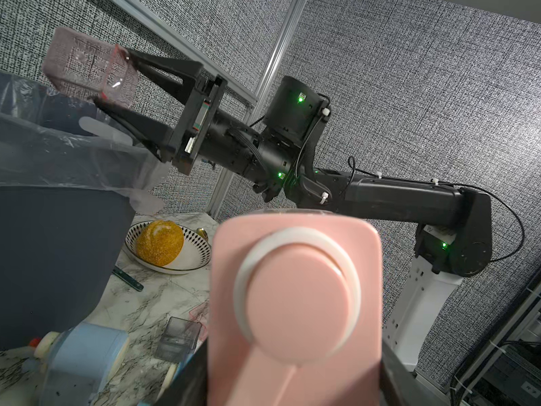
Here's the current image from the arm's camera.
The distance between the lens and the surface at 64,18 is 44.3 centimeters.
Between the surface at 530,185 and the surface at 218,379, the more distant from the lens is the surface at 530,185.
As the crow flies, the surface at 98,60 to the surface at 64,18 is 36.7 centimeters.
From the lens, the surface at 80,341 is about 27.2 centimeters away.
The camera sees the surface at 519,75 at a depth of 52.4 centimeters.
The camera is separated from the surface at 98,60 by 21.3 centimeters.
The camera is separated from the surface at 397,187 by 28.6 centimeters.
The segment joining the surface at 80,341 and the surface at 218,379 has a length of 29.0 centimeters.
